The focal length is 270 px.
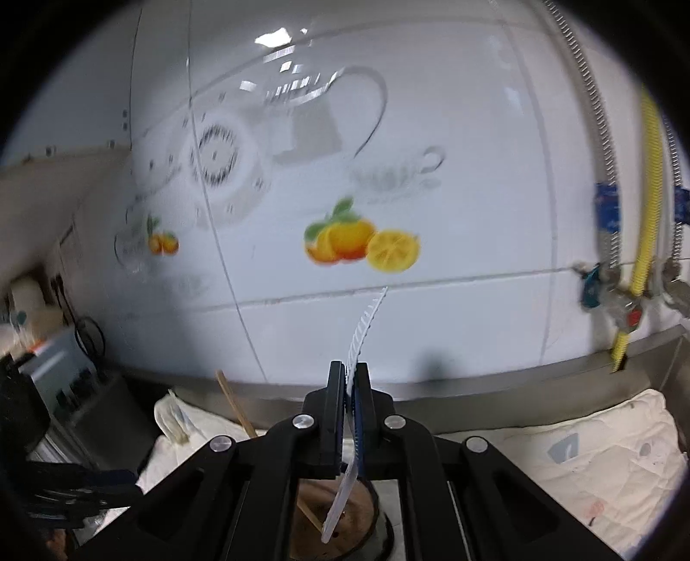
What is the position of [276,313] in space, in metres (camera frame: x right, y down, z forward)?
(-0.076, 0.017, 0.282)

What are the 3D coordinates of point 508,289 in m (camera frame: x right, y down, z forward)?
(0.153, -0.008, 0.217)

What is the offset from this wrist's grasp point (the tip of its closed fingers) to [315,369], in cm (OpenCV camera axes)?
(-3.8, 4.7, 17.2)

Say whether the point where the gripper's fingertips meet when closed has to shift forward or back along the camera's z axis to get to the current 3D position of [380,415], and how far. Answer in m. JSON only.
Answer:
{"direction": "back", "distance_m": 0.045}

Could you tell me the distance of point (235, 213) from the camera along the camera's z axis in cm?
24.6

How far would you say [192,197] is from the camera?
0.248 meters

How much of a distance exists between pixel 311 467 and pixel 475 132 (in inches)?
9.69

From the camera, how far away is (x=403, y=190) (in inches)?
8.12

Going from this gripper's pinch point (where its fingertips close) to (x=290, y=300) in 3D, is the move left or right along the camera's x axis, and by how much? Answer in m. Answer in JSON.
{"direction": "left", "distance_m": 0.059}

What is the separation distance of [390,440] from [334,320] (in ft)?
0.656

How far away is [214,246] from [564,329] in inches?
15.74

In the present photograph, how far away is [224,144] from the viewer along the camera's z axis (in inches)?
8.58

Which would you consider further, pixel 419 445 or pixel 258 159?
pixel 258 159

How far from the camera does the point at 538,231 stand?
189 millimetres

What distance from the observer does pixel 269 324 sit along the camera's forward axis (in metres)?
0.291

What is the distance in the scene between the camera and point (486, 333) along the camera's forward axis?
0.783ft

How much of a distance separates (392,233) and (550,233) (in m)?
0.153

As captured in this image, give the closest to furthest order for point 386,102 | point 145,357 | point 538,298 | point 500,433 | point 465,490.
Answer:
point 465,490, point 386,102, point 538,298, point 500,433, point 145,357

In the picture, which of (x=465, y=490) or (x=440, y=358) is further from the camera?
(x=440, y=358)

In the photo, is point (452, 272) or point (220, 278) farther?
point (220, 278)

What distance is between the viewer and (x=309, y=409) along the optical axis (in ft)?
0.290

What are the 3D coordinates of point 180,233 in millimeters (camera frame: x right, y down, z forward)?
(-202, -79, 270)

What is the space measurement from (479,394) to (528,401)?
2.70 inches

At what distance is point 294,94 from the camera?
187 millimetres

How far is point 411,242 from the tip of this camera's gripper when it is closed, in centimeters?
13.7

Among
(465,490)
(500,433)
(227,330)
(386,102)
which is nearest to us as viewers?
(465,490)

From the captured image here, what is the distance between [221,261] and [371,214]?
173mm
